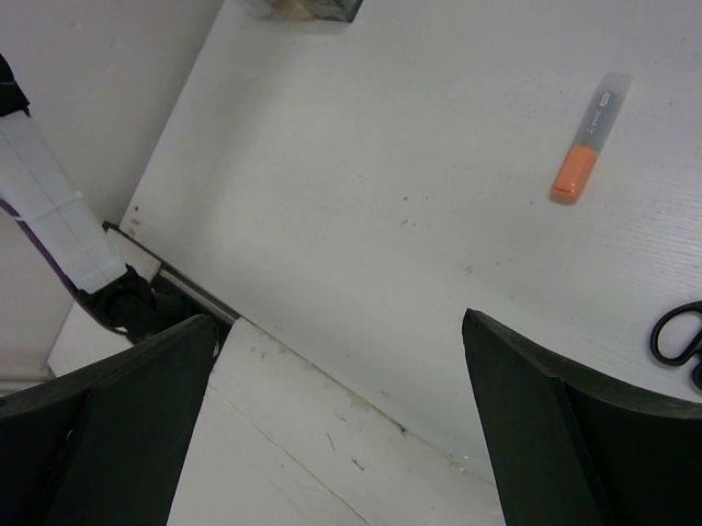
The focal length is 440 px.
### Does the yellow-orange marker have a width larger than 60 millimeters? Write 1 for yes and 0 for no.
0

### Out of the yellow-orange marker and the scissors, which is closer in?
The scissors

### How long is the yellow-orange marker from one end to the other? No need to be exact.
127 millimeters

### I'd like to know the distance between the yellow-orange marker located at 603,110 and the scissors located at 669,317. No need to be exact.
182 millimeters

